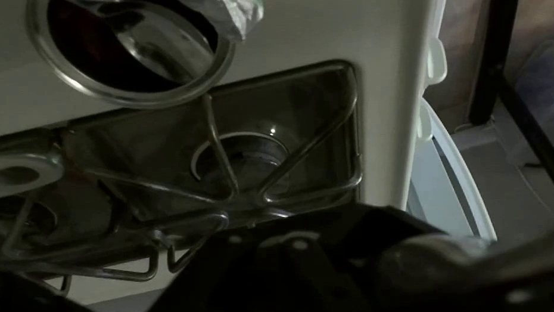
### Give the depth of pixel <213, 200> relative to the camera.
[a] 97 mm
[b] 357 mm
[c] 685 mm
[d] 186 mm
[b] 357 mm

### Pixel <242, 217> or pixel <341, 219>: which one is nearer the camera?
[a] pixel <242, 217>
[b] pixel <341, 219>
[b] pixel <341, 219>

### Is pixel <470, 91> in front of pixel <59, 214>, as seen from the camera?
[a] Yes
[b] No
[b] No

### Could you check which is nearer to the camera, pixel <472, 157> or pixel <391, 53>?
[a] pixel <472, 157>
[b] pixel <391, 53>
[b] pixel <391, 53>

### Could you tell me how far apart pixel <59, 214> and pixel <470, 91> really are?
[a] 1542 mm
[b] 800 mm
[a] 1542 mm

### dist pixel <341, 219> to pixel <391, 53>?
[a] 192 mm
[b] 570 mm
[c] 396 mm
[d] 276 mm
[a] 192 mm

